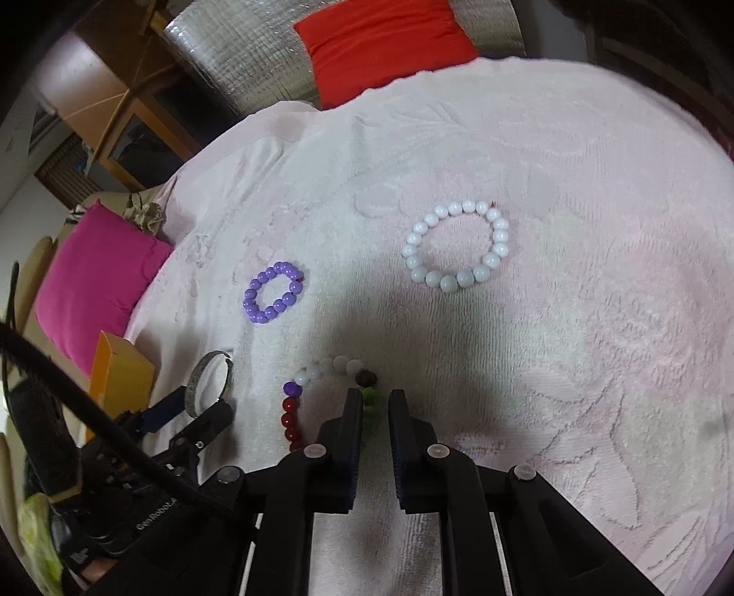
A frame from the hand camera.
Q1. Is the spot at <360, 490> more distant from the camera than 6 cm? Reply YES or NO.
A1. YES

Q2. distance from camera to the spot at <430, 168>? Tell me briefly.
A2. Roughly 19.9 cm.

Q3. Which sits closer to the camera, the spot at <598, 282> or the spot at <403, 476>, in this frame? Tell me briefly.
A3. Looks like the spot at <403, 476>.

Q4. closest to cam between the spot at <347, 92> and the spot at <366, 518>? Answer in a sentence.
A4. The spot at <366, 518> is nearer.

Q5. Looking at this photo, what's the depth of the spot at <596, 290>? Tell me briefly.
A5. Approximately 11.3 cm.

